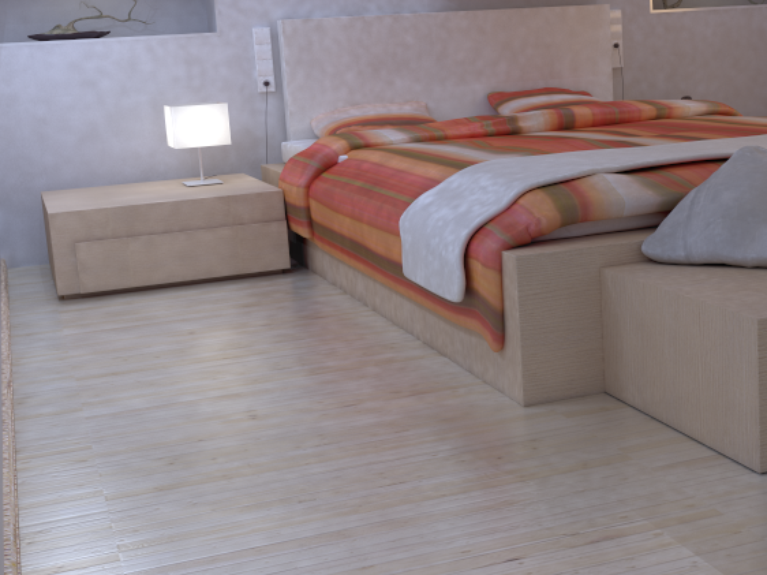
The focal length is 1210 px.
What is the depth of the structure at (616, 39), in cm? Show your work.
Edge pixels: (615, 8), (617, 68)
True span ≈ 30.0 cm
Span in pixels = sqrt((617 - 615)^2 + (68 - 8)^2) = 60 px
Distance from the camera = focal length * true span / span in pixels = 1210 * 30.0 / 60 = 605.0 cm
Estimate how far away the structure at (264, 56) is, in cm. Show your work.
Edge pixels: (260, 26), (266, 92)
True span ≈ 30.0 cm
Span in pixels = sqrt((266 - 260)^2 + (92 - 26)^2) = 66 px
Distance from the camera = focal length * true span / span in pixels = 1210 * 30.0 / 66 = 550.0 cm
